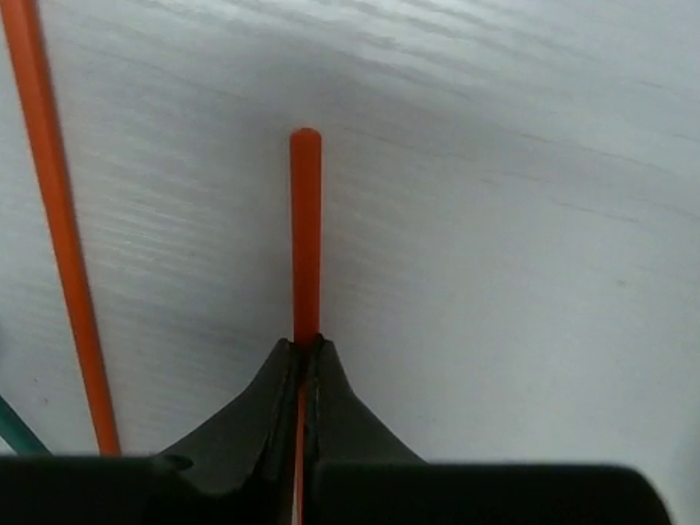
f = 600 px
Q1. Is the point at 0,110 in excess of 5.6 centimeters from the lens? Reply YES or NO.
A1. YES

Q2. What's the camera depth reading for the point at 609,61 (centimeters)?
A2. Measured from the camera, the point at 609,61 is 13.9 centimeters away.

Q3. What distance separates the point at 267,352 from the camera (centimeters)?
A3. The distance from the camera to the point at 267,352 is 15.5 centimeters.

